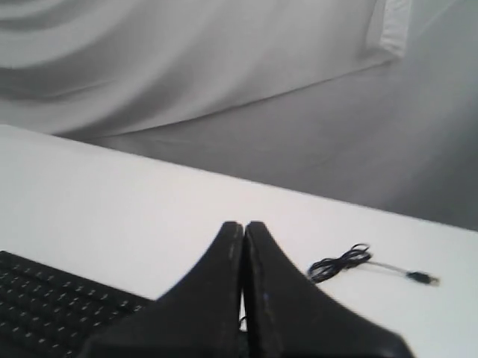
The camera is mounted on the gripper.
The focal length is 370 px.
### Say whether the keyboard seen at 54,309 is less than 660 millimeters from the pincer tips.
Yes

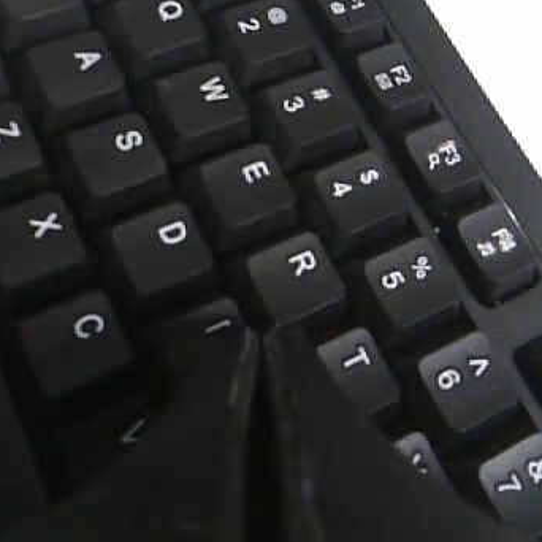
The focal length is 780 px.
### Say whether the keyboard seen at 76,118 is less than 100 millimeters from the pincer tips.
Yes

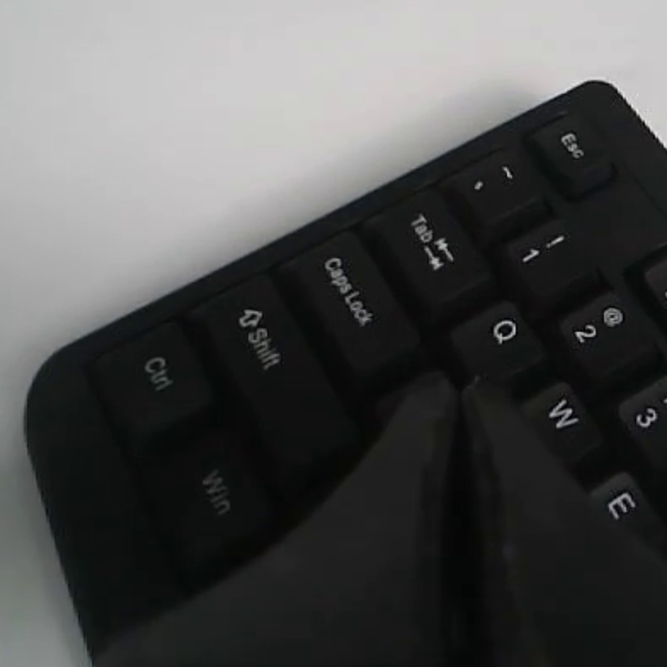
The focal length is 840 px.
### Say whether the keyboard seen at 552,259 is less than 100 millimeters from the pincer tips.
Yes

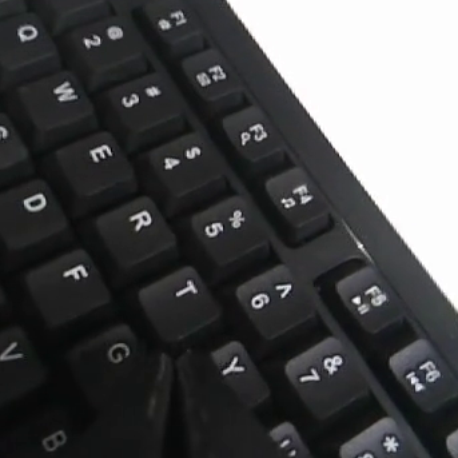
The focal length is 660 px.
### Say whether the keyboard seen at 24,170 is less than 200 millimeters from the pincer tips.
Yes

